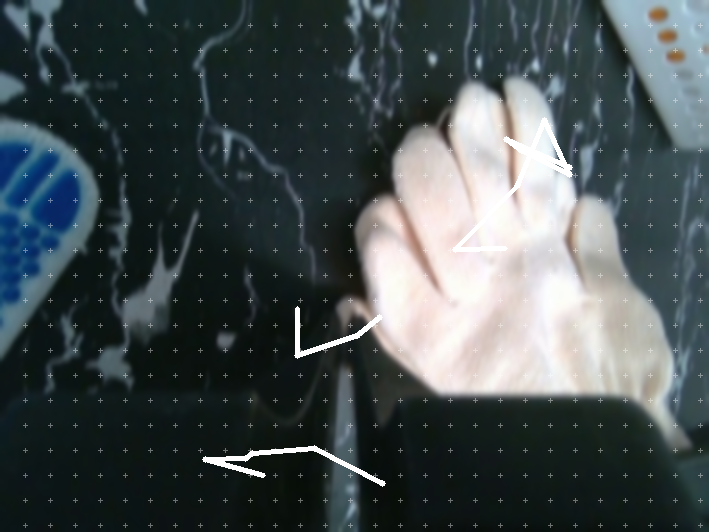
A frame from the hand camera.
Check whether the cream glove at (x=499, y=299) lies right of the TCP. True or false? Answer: true
